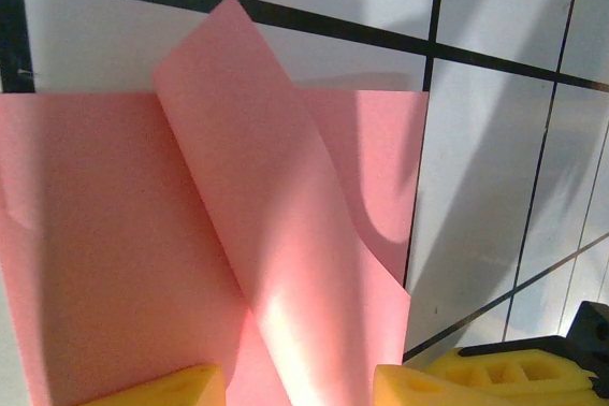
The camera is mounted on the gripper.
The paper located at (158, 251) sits 4cm from the gripper's fingertips.
